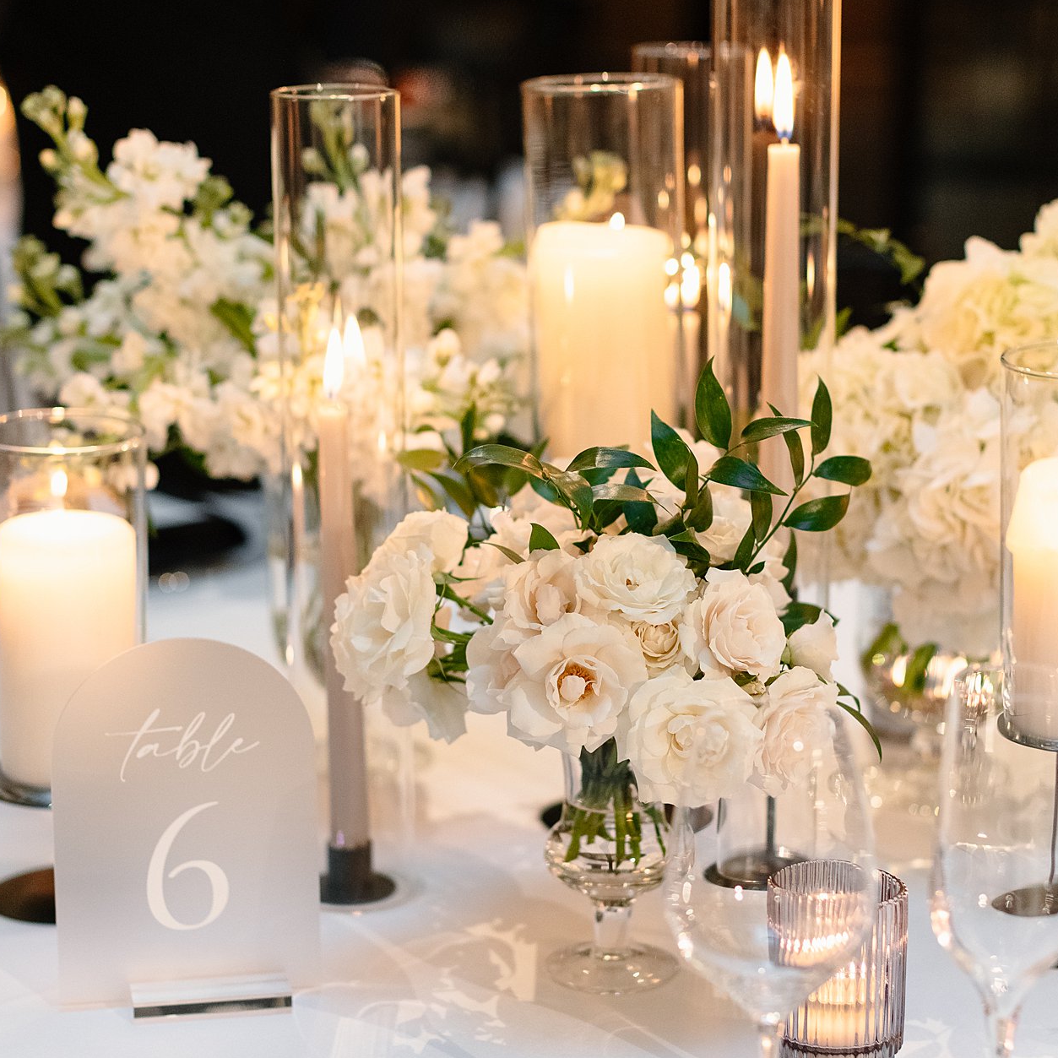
Depth estimate for the glass hurricane candle holder at (340, 431), please.
About 1.30 m.

Depth estimate for the stemmed wine glass at (1015, 877), please.
About 1.10 m.

Depth estimate for the ribbed votive holder at (852, 1019), please.
About 1.15 m.

Depth estimate for the tall taper candle at (333, 583), please.
About 1.30 m.

Depth estimate for the footed glass flower vase at (609, 874), please.
About 1.22 m.

Depth estimate for the floral centerpiece arrangement at (617, 610), please.
About 1.15 m.

Say the depth of point (80, 543).
1.31 m.

Estimate, in the real 3D scene, the distance from the glass hurricane candle holder at (340, 431) to the ribbed votive holder at (852, 1019).
Somewhere around 0.34 m.

